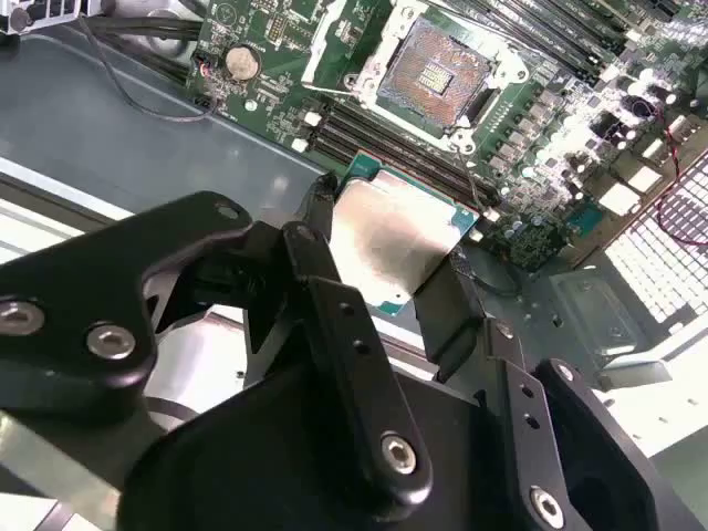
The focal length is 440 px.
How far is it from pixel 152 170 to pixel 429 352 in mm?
170

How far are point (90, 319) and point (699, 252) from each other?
0.305 metres

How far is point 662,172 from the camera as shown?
290mm

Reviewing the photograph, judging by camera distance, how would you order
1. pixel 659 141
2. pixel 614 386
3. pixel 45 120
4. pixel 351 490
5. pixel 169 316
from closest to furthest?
pixel 351 490 < pixel 169 316 < pixel 45 120 < pixel 614 386 < pixel 659 141

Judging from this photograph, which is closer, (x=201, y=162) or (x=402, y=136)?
(x=201, y=162)

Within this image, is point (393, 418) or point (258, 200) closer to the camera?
point (393, 418)

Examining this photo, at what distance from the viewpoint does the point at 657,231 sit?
27.9cm

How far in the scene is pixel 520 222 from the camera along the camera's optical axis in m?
0.334

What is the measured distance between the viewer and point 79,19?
0.839 feet

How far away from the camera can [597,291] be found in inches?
11.30

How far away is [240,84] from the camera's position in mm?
289

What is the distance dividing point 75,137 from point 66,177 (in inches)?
1.93

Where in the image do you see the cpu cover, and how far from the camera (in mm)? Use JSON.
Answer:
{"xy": [318, 55], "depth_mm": 229}

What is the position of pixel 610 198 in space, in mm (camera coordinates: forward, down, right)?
(296, -44, 176)

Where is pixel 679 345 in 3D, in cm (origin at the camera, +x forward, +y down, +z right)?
(23.6, 4.5, 17.8)

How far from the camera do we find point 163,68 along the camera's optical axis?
0.298m

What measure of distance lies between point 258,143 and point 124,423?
0.876 ft

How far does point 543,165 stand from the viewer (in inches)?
12.37
